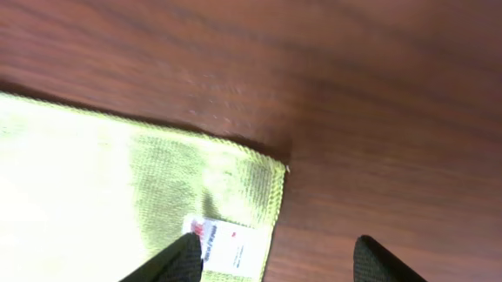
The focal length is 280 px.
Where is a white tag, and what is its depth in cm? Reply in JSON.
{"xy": [229, 251], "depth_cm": 13.8}
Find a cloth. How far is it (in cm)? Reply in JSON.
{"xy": [107, 176], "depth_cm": 13.2}
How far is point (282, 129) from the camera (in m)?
0.134
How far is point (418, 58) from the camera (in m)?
0.131
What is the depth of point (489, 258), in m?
0.143
